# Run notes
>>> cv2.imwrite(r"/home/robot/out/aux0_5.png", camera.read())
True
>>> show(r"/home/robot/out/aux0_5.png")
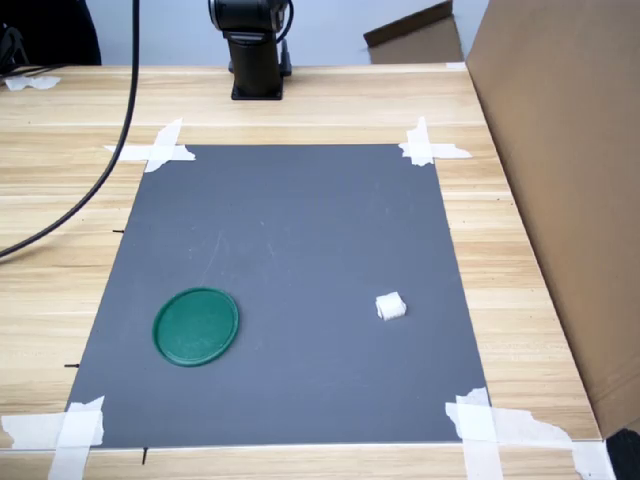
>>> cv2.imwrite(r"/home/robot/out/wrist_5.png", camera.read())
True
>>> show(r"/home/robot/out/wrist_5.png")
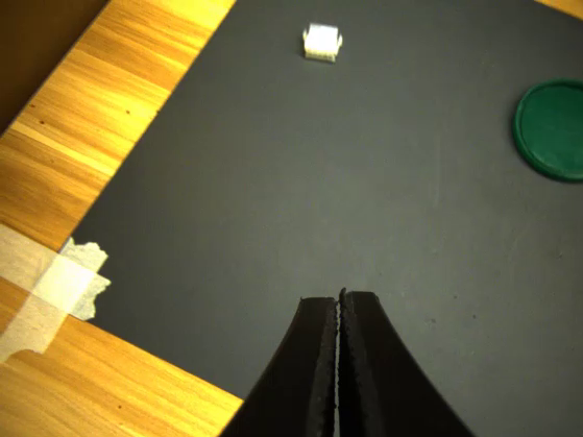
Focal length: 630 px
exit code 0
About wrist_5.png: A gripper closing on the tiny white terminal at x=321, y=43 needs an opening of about 25 mm.
